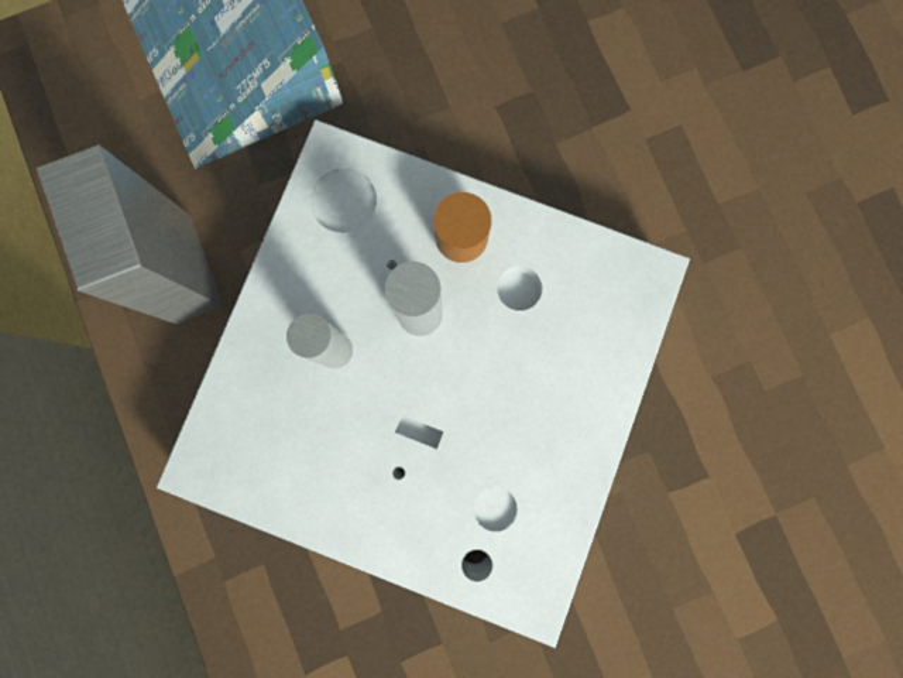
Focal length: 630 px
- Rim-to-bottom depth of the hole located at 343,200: 4mm
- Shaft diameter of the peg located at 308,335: 18mm
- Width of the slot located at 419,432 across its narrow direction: 10mm
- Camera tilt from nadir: 7 degrees
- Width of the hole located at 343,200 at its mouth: 35mm
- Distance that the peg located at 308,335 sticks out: 60mm
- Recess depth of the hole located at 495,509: 5mm
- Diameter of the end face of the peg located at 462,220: 28mm
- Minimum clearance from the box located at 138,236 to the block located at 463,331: 20mm
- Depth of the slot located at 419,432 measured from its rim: 9mm
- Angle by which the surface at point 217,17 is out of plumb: 58 degrees
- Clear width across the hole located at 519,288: 23mm
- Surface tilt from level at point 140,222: 90 degrees
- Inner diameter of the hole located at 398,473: 7mm
